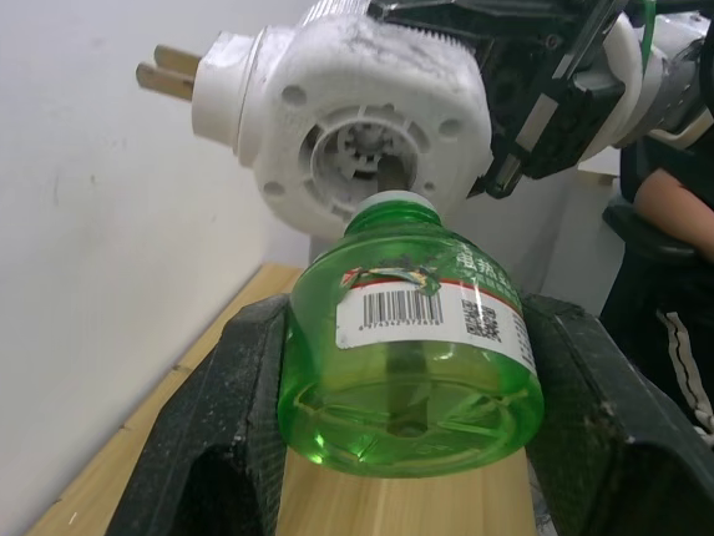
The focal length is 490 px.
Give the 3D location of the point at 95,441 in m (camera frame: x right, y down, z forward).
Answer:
(-0.174, 0.116, 0.327)

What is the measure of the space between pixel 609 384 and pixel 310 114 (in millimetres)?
76

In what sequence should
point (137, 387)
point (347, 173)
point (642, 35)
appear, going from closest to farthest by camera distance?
point (347, 173) → point (642, 35) → point (137, 387)

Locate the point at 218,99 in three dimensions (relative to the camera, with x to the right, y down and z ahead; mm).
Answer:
(-30, -37, 107)

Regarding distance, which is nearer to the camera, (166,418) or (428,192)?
(166,418)

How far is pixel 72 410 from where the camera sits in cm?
29.9

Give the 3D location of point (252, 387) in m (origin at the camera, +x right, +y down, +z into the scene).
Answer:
(-0.014, 0.016, 0.065)

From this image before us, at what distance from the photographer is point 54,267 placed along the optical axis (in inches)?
10.30

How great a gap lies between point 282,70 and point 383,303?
0.194 feet

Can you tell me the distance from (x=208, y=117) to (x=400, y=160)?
4.5 centimetres

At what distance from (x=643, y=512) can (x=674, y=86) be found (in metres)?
0.200

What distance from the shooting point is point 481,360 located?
6.4cm

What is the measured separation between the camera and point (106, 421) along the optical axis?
335mm

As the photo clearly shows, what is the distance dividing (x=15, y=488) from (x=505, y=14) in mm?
319

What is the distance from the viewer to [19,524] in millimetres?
272

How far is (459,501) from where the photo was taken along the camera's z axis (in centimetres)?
31.2

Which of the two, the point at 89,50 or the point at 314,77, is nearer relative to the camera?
the point at 314,77

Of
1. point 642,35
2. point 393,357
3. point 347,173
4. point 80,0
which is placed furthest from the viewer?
point 80,0

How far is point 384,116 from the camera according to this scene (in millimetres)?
106

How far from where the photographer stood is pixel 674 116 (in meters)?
0.218

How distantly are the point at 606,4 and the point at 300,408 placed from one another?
125 mm

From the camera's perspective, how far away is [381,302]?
0.068 meters

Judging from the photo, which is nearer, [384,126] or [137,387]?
[384,126]
